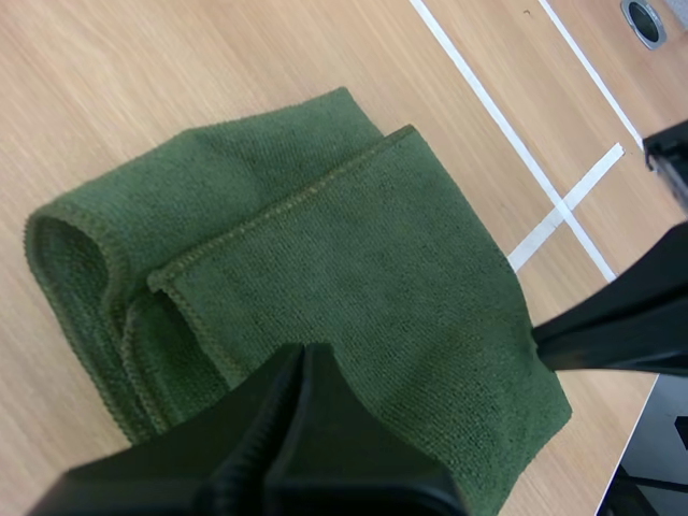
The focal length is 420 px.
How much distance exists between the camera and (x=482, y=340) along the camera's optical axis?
215 mm

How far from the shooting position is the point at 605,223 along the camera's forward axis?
13.45 inches

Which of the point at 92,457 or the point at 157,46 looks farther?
the point at 157,46

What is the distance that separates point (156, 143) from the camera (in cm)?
19.3

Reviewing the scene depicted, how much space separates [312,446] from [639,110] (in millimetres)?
502

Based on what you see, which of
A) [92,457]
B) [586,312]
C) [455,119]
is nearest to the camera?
[92,457]

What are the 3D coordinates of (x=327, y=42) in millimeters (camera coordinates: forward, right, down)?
(258, -15, -132)

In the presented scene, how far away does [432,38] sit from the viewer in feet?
1.003

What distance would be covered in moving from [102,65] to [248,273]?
0.400 feet

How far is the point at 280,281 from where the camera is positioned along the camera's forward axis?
0.177 m

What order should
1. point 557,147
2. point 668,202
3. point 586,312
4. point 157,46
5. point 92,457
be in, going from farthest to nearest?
point 668,202
point 557,147
point 157,46
point 586,312
point 92,457

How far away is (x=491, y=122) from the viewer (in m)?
0.310

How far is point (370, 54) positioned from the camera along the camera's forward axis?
272 millimetres

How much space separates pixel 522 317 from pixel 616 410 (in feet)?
0.410

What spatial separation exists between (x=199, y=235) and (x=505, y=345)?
6.27 inches

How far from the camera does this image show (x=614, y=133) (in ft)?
1.274

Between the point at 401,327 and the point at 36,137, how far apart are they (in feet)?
0.585

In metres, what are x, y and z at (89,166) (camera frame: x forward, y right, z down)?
(0.177, -0.112, -0.038)

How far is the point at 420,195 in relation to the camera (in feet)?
0.762

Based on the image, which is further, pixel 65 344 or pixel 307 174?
pixel 307 174

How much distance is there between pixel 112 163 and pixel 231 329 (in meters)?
0.093

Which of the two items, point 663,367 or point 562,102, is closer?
point 663,367

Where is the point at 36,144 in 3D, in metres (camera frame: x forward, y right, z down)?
(0.170, -0.130, -0.046)
